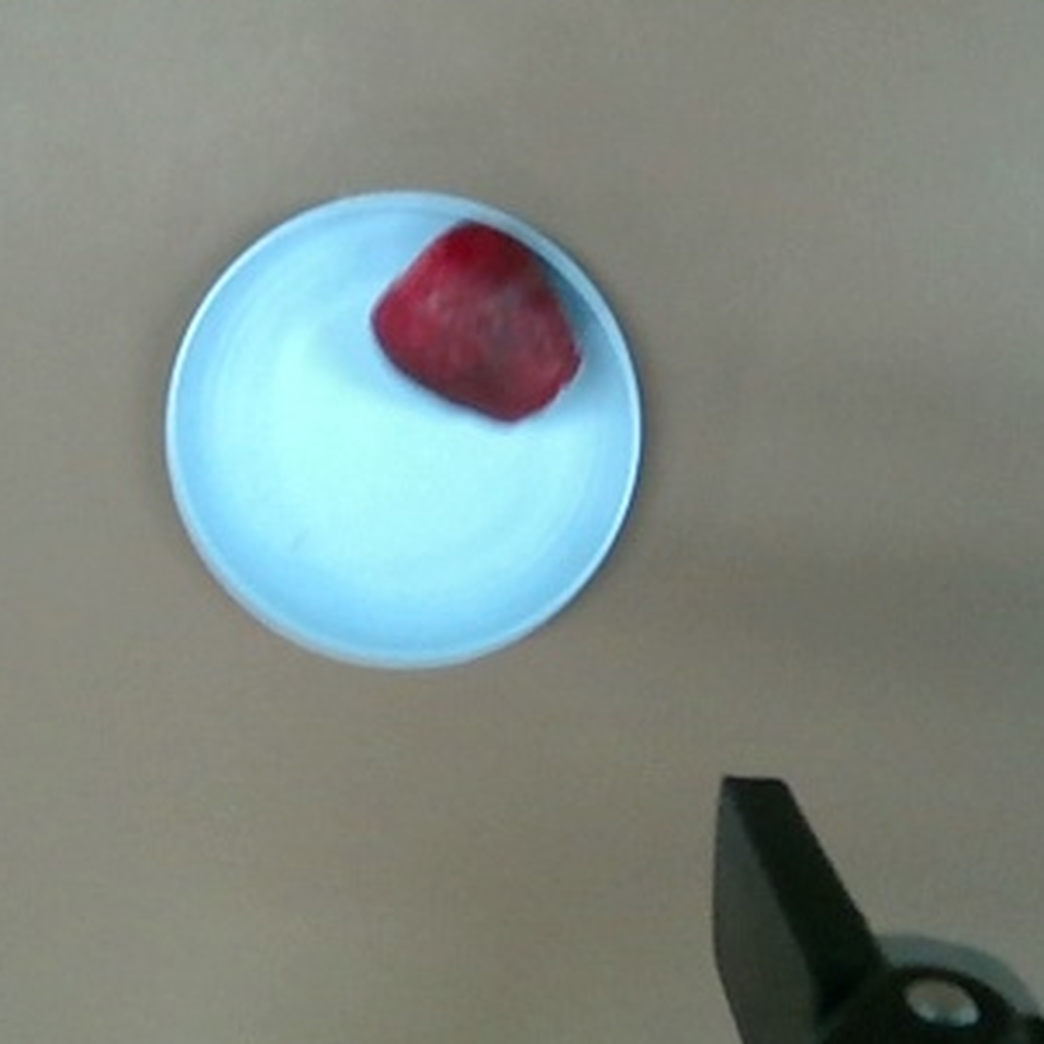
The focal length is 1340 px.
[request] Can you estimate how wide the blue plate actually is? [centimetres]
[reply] ~19.8 cm
